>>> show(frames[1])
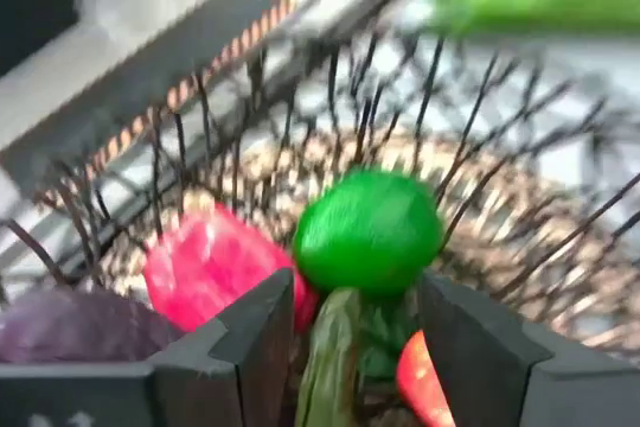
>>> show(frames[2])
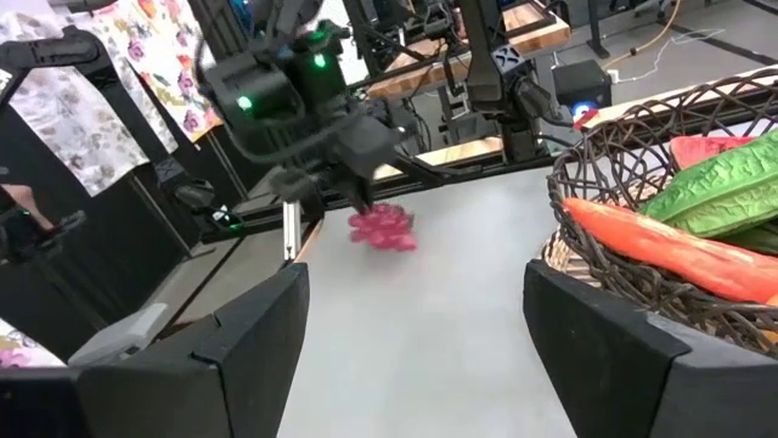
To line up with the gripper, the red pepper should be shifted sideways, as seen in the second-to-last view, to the left.
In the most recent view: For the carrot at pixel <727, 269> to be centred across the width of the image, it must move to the left.
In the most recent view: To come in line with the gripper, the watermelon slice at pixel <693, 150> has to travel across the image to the left.
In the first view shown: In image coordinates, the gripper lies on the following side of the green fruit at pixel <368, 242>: left.
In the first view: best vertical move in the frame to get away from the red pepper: up
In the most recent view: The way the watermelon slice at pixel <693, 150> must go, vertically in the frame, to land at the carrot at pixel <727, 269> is down.
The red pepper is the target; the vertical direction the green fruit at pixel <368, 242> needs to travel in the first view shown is down.
